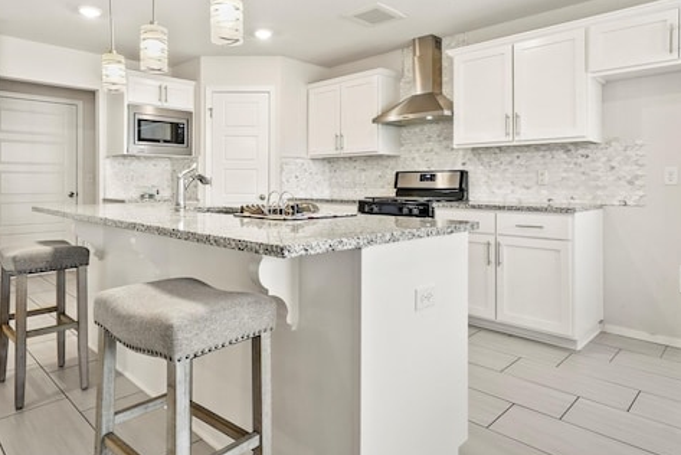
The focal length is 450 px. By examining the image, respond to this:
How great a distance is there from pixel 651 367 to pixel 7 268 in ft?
11.5

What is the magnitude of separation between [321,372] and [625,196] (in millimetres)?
2780

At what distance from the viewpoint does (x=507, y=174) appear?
12.2 ft

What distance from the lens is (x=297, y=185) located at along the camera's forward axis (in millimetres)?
4901

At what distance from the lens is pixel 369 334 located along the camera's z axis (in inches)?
50.7

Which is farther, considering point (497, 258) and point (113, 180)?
point (113, 180)

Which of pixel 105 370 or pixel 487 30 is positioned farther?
pixel 487 30

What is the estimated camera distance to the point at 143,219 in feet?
5.55

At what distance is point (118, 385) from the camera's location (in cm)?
237

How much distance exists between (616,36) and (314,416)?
2.93 meters

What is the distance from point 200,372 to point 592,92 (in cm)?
297

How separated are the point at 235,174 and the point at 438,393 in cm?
359

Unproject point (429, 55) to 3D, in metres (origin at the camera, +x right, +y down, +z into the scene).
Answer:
(0.79, -1.54, 3.97)

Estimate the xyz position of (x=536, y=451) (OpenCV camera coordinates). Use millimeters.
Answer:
(766, 873, 1848)

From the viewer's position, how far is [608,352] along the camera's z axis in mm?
2930

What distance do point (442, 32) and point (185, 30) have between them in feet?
7.36

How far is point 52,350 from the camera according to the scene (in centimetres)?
284

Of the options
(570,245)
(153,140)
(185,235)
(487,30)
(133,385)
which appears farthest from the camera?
(153,140)

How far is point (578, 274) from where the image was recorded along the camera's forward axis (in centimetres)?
291

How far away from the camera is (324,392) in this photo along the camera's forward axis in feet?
4.51

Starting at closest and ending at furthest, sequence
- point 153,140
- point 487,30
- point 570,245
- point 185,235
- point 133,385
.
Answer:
point 185,235 < point 133,385 < point 570,245 < point 487,30 < point 153,140

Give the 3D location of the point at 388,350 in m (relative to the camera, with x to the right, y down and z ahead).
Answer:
(0.14, 0.36, 1.36)
